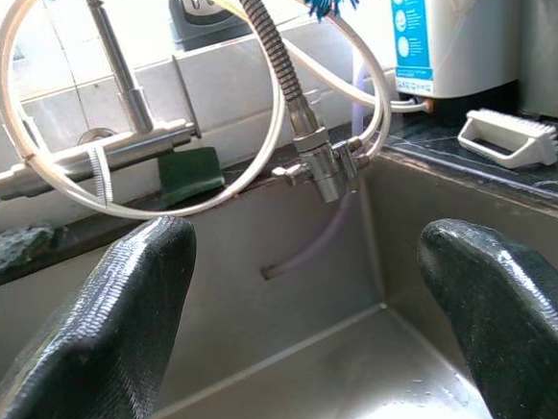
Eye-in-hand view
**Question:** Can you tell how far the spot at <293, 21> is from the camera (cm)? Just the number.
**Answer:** 41.4

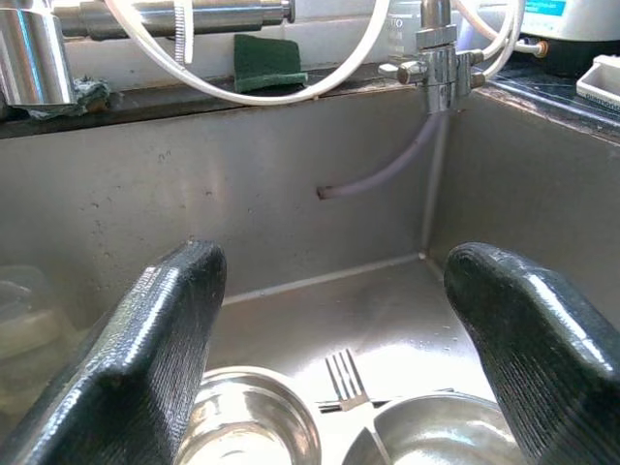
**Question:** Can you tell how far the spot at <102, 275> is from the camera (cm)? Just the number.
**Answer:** 37.8

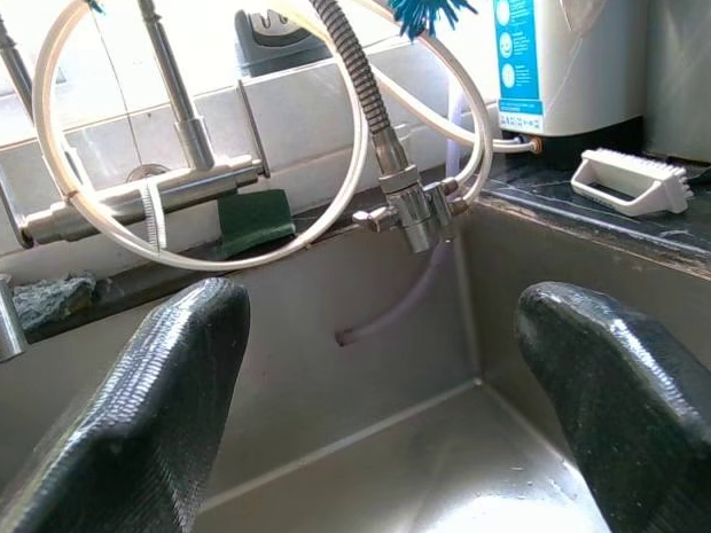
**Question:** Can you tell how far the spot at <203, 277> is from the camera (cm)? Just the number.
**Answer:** 36.1

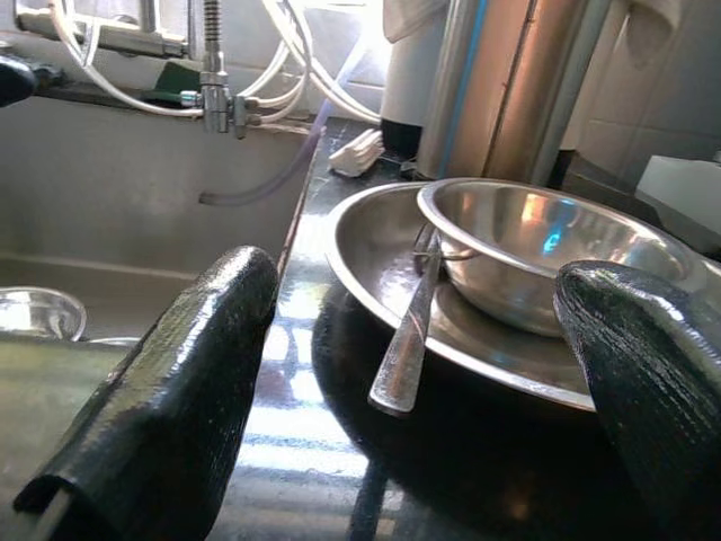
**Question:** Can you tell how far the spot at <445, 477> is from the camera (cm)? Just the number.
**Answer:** 13.4

